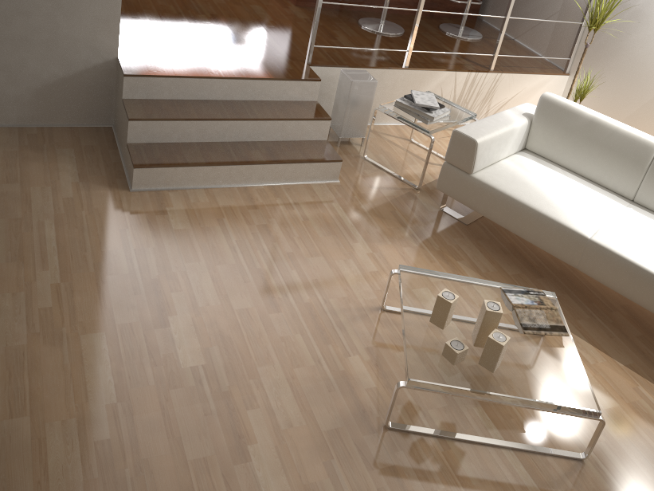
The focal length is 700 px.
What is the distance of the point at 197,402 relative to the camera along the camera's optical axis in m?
2.68

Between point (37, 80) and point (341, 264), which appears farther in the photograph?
point (37, 80)

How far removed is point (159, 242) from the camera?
3.40 metres

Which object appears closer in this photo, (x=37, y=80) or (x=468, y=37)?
(x=37, y=80)

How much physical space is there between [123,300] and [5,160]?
129 cm

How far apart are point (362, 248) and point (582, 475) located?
4.84 ft

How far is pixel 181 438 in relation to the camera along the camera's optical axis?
2.55 meters

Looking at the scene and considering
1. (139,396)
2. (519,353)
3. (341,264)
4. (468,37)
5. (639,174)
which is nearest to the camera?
(139,396)

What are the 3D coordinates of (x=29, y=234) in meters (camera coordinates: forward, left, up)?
(3.28, 1.36, 0.06)

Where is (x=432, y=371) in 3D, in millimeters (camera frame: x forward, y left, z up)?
(2667, -392, -455)

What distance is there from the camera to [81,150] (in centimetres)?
396

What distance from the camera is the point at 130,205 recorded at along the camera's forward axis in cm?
361

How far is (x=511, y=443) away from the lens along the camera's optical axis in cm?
278

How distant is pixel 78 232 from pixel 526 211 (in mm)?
2220

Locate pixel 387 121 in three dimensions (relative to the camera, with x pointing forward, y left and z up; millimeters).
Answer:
(5026, -443, 901)

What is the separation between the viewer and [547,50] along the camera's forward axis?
18.4 ft

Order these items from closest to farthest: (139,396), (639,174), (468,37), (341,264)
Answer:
(139,396) < (341,264) < (639,174) < (468,37)

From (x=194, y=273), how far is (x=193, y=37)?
196cm

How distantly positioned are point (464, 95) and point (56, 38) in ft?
9.43

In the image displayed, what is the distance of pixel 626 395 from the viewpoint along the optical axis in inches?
123

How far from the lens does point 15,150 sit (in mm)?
3831

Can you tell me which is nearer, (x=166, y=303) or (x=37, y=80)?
(x=166, y=303)

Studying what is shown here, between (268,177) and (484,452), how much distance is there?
194cm
